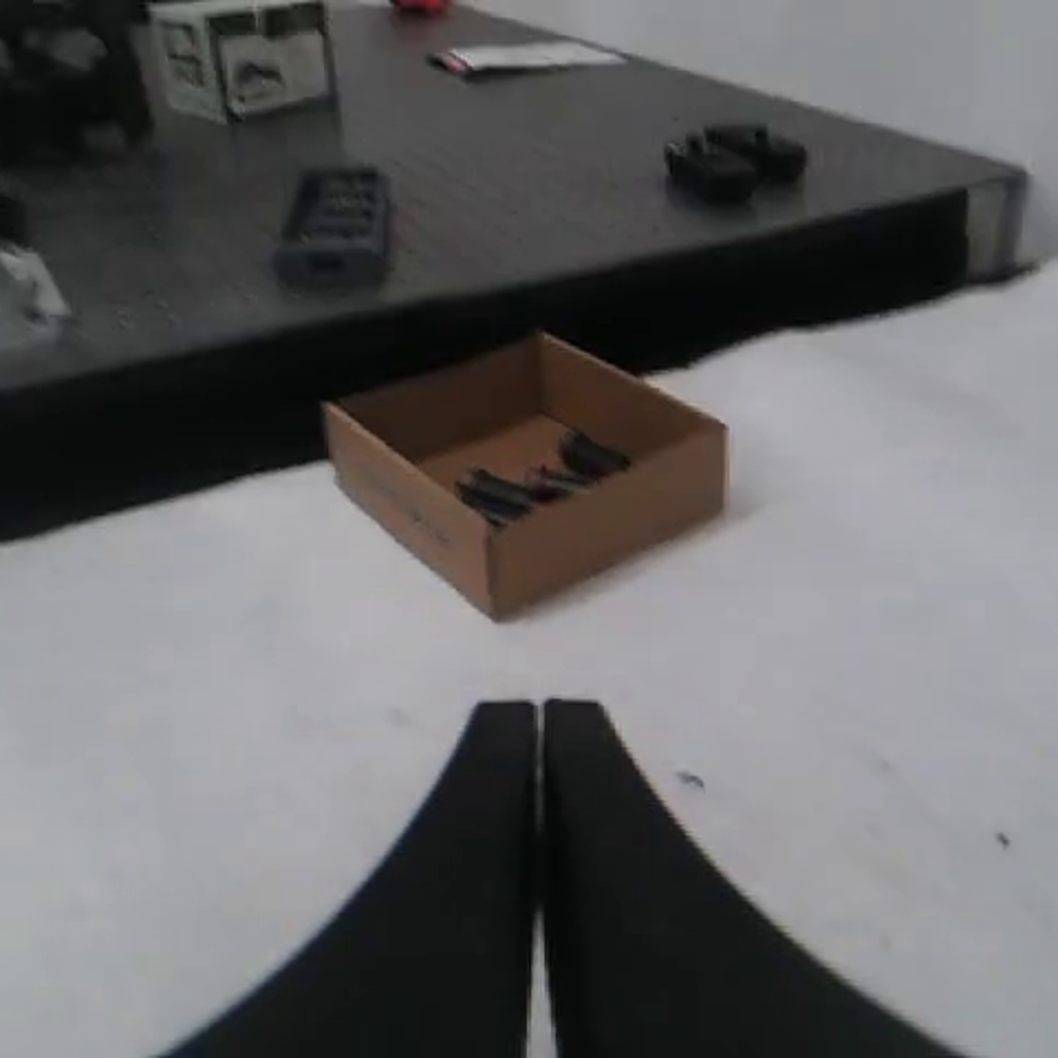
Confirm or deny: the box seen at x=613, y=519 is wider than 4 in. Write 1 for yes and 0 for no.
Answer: 1
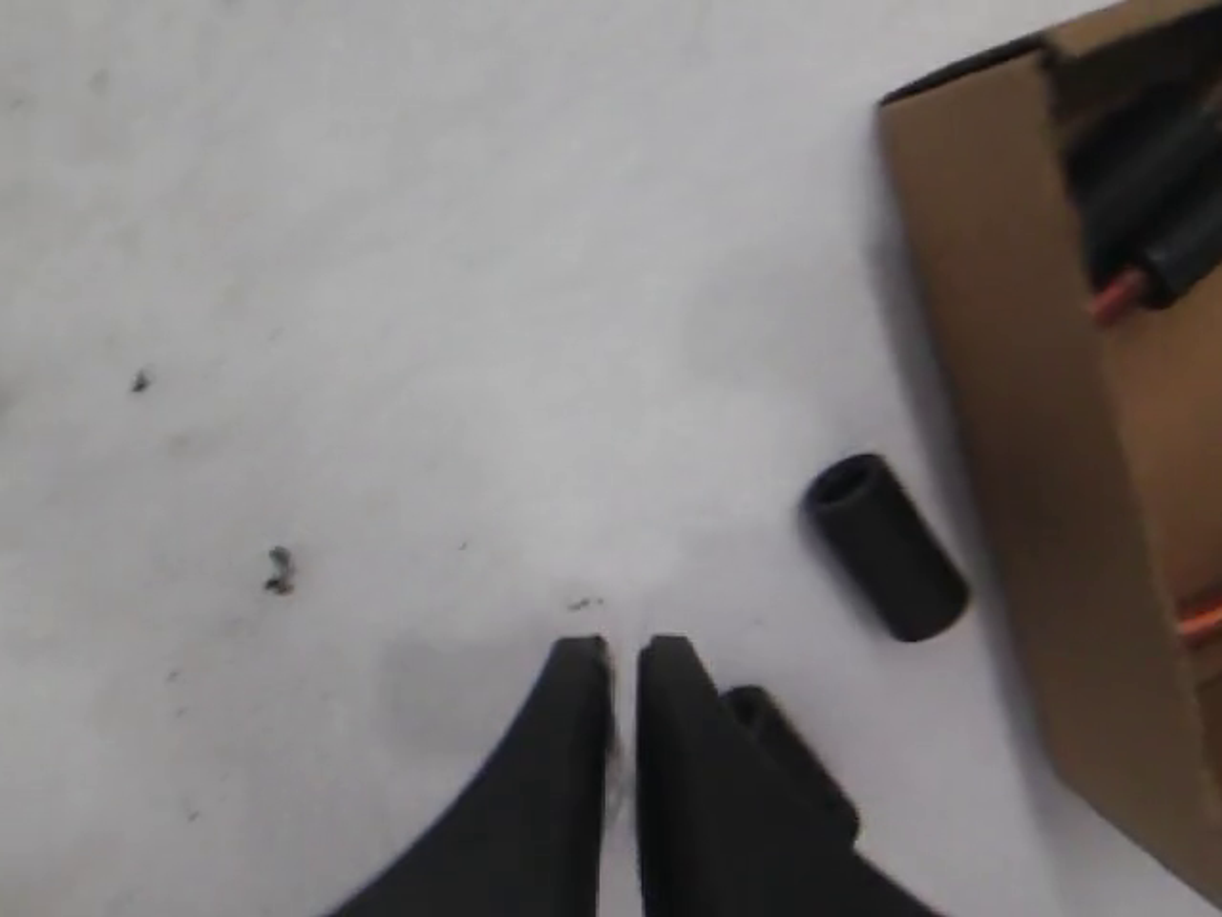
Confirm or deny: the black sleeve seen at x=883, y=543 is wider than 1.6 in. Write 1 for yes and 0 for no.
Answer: 0
